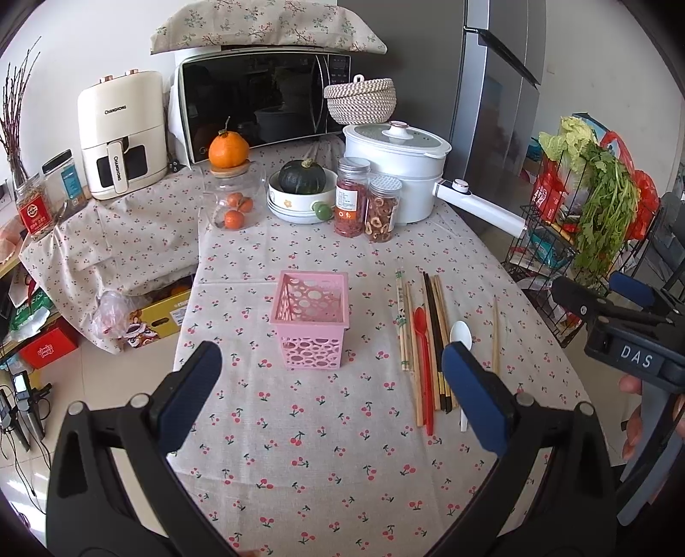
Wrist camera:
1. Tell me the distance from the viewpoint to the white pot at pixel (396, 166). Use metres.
The white pot at pixel (396, 166) sits about 0.446 metres away.
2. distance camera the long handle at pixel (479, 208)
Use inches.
Roughly 17.6 inches from the viewpoint.
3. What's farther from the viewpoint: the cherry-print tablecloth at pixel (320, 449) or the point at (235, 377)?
Looks like the point at (235, 377).
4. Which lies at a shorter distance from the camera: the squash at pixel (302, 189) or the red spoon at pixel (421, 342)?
Closer: the red spoon
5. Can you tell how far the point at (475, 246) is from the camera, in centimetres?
Around 50.8 centimetres.
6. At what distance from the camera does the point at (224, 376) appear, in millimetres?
290 millimetres from the camera.
